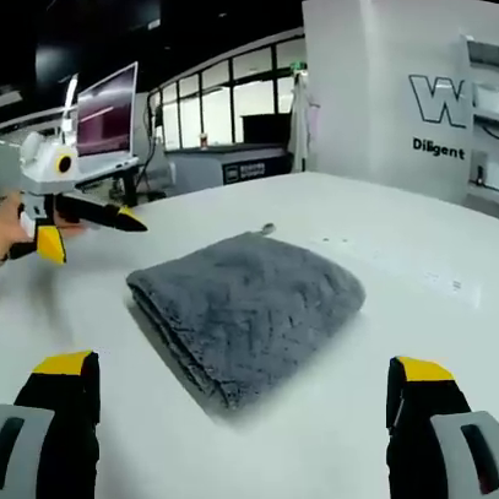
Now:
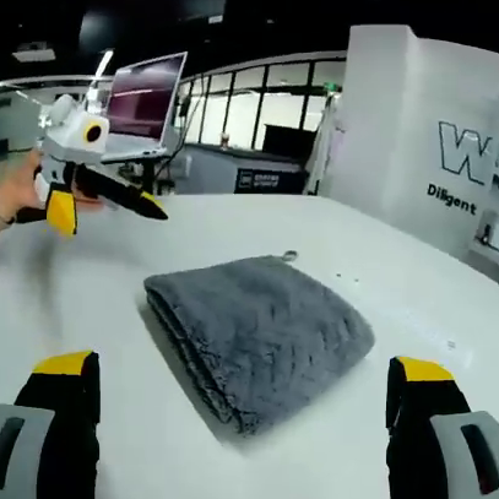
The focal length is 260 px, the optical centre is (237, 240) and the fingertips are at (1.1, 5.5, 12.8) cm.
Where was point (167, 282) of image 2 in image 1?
[142, 273]
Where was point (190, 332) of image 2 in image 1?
[164, 313]
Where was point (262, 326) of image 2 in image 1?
[237, 296]
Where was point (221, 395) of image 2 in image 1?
[201, 369]
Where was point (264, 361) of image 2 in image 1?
[240, 329]
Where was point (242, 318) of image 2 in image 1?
[214, 292]
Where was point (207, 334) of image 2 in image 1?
[180, 311]
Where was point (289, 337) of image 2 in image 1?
[264, 302]
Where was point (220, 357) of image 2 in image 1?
[193, 331]
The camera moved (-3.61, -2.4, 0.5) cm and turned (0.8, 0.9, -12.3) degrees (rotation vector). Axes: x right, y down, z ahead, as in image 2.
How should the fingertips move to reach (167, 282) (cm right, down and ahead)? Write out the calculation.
Same point in image 1: (142, 273)
Lens distortion: too large to triangulate
Depth ≈ 24.8 cm
Right of the camera ≈ -7.0 cm
Down from the camera ≈ 4.1 cm
Offset = (right, down, depth) - fingertips = (-7.0, 4.1, 24.8) - (1.1, 5.5, 12.8) = (-8.1, -1.4, 12.0) cm
Is that point where the fingertips would close? no
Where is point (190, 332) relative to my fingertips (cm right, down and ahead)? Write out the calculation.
Same point in image 1: (164, 313)
Lens distortion: small
With the camera's turn undone = (164, 313) rotated by (-0.8, -0.9, 12.3) degrees = (145, 299)
Parallax in x = 145 - 190 = -45 px
Pixels from centre = 145 - 237 = -92 px
Depth = (focal length × move right - pixels from centre × move ahead) / parallax = (260 × (-3.61) - (-92) × 0.5) / (-45) = (-938.6 - (-46)) / (-45) = -892.6 / (-45) = 19.8 cm
Right of the camera ≈ -3.8 cm
Down from the camera ≈ 7.5 cm
Offset = (right, down, depth) - fingertips = (-3.8, 7.5, 19.8) - (1.1, 5.5, 12.8) = (-4.9, 2.0, 7.0) cm
Is that point where the fingertips would close? no
